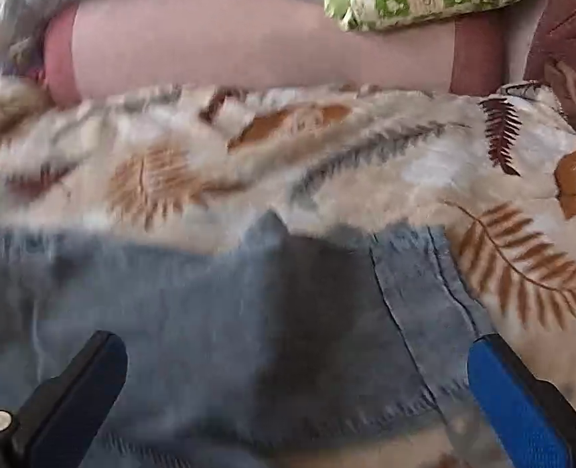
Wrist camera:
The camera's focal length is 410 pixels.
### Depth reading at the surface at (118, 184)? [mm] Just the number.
430

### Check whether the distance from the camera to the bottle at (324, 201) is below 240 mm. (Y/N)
not in this picture

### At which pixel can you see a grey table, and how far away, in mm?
no grey table in view

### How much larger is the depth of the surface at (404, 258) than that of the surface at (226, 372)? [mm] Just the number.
104

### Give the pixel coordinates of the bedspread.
(522, 211)

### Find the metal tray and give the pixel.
not in frame

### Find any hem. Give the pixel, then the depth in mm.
(428, 298), 300 mm

